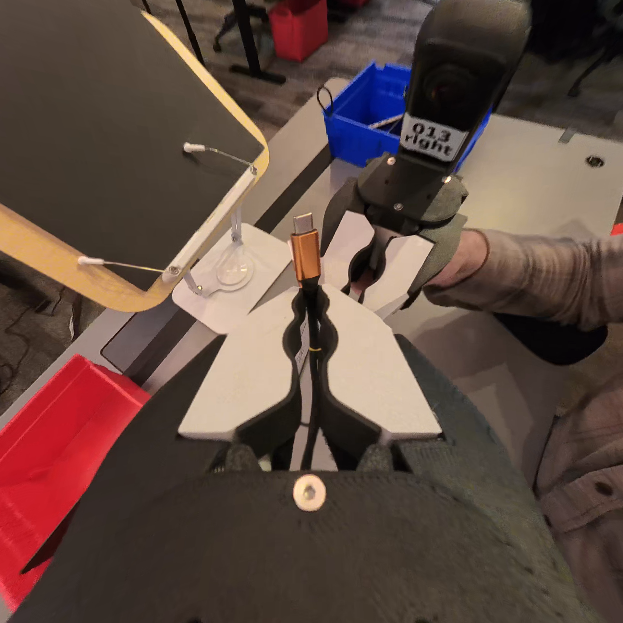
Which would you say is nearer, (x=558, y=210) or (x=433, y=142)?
(x=433, y=142)

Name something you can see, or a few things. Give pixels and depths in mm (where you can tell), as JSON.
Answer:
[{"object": "clear stand", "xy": [235, 268]}, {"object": "black cable", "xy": [312, 336]}, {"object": "blue bin", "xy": [357, 110], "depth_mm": 644}]

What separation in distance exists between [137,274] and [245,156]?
0.770 ft

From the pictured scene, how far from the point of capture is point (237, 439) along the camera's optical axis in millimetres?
62

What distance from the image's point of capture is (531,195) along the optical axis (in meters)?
0.534

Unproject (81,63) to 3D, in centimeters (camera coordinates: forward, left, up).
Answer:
(30.2, 26.6, 28.7)

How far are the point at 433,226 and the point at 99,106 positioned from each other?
15.71 inches

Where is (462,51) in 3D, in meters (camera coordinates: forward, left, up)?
(0.113, -0.065, 0.112)

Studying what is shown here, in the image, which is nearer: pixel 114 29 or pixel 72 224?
pixel 72 224

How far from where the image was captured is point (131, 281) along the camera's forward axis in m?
0.316

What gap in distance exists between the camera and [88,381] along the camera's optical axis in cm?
41.0

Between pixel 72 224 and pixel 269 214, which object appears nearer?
pixel 72 224

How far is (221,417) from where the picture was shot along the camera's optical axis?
0.218 feet

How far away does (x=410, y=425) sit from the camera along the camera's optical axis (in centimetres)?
6.4

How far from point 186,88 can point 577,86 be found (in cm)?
257.5

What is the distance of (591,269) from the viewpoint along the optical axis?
0.319 meters

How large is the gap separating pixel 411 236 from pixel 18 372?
1936 mm

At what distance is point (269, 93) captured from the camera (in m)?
2.083
